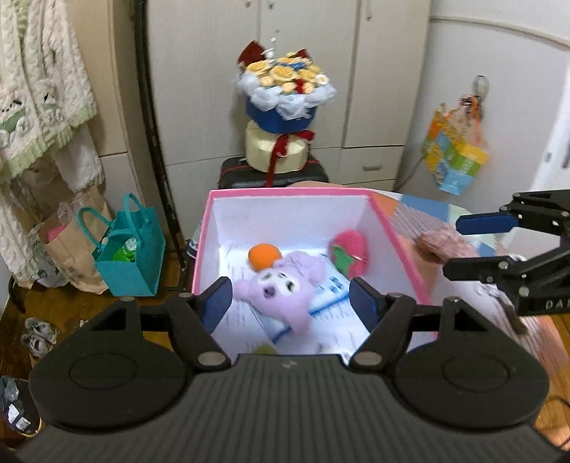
[request] Is the surface at (331, 291) at a shallower depth than the surface at (412, 244)? True or false?
[reply] True
[request] The surface at (309, 171) is how far from the camera?
[reply] Somewhere near 84.6 cm.
[request] What is the depth value of the surface at (107, 44)?
[reply] It's 60.7 cm away.
[request] How far off is the surface at (412, 244) from the surface at (331, 291)?
[reply] roughly 20.0 cm
